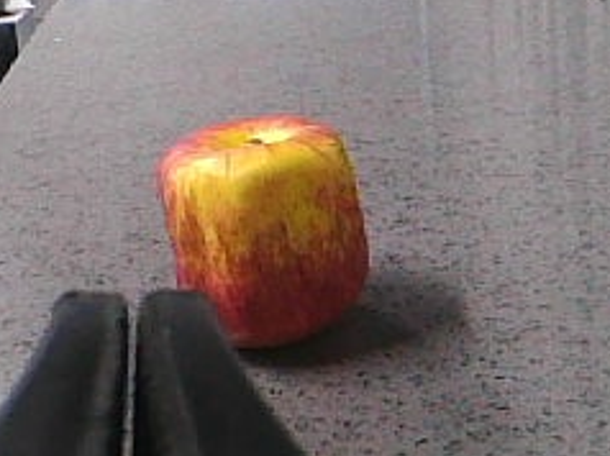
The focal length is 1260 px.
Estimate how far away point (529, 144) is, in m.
0.539
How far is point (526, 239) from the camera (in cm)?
45.0
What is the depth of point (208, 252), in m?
0.380
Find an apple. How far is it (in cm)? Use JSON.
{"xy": [265, 216], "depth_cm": 37.4}
